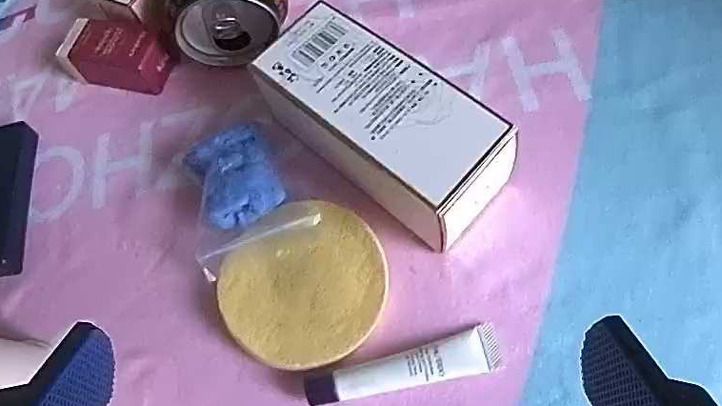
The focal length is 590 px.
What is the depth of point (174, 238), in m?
0.28
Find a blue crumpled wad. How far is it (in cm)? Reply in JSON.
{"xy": [235, 175], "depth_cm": 26.0}
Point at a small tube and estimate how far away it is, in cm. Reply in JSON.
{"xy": [407, 366], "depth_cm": 22.4}
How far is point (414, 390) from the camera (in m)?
0.23
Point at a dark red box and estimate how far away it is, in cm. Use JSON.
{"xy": [116, 56], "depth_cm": 30.4}
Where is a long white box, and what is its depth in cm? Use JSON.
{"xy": [388, 118], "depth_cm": 23.1}
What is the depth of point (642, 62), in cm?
27.8
